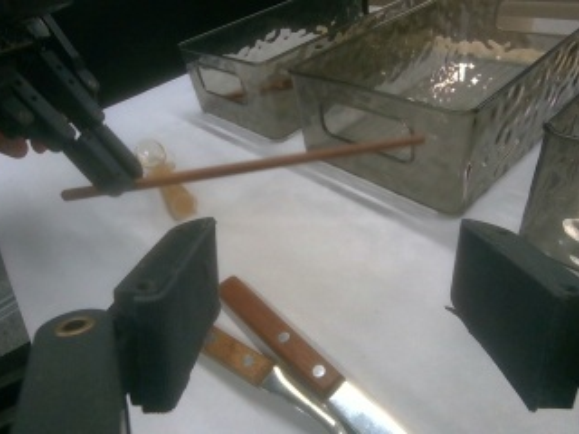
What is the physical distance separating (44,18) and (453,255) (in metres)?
0.288

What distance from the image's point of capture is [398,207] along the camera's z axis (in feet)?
0.905

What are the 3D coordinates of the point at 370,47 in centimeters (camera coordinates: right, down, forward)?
(7.5, -15.7, 36.1)

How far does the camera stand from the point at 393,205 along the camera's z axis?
27.8 cm

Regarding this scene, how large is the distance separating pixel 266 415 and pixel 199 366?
0.047 m

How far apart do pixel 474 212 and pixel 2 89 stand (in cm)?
28.7

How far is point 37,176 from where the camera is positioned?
415 millimetres

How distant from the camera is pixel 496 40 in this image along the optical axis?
419mm

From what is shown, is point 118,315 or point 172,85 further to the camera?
point 172,85

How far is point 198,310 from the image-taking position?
0.084m

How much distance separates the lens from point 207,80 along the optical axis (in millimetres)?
413

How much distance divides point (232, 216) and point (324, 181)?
0.256 ft

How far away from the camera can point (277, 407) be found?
0.606ft

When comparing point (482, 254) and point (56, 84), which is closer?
point (482, 254)

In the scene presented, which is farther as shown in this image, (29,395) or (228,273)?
(228,273)

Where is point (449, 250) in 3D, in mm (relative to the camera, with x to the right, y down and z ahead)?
(98, 20, 238)

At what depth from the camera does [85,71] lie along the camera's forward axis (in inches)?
10.27
